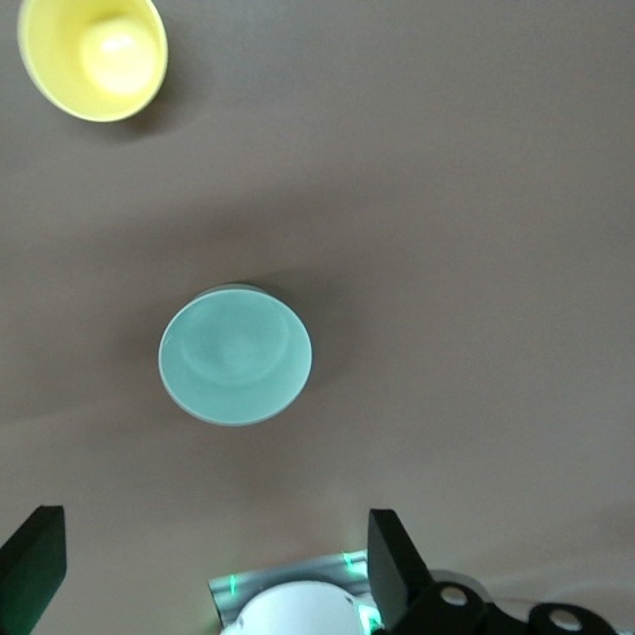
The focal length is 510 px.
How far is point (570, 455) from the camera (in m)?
0.536
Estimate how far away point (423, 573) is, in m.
0.115
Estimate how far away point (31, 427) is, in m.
0.476
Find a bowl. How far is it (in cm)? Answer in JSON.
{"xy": [237, 349], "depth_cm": 45.0}
